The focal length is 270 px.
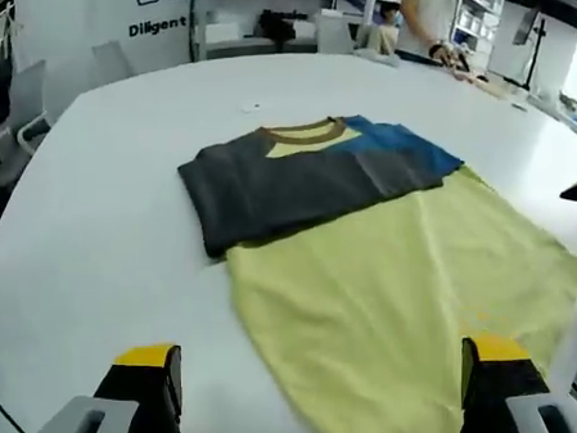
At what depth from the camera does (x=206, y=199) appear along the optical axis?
251mm

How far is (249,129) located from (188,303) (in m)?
0.28

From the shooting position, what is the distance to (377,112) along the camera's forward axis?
1.571ft

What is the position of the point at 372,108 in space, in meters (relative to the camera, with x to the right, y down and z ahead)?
(0.161, -0.217, 0.495)

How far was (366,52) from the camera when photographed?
104.0cm

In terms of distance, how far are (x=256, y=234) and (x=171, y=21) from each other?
2.58 metres

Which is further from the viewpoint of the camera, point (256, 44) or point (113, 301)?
point (256, 44)

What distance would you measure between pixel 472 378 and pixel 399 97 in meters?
0.67

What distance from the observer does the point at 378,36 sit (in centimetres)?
203.2

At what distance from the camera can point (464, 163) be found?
1.071 ft

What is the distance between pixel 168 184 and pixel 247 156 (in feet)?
0.33

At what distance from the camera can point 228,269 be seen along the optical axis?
0.675 ft

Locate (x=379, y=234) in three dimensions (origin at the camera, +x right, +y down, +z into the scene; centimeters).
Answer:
(8.1, 1.6, 23.3)

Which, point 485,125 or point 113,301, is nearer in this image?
point 113,301

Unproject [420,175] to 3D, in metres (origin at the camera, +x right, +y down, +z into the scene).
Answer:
(0.163, -0.052, 0.307)

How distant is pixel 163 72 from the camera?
750 millimetres

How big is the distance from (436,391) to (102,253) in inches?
11.44

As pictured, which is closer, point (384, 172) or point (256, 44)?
point (384, 172)

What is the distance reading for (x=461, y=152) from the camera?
0.39 metres

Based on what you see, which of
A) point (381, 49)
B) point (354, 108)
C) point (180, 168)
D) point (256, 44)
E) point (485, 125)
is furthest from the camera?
point (381, 49)

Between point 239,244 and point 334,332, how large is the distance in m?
0.10

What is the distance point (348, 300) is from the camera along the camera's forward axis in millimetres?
185

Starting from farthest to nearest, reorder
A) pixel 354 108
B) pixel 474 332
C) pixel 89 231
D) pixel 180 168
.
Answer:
pixel 354 108, pixel 180 168, pixel 89 231, pixel 474 332
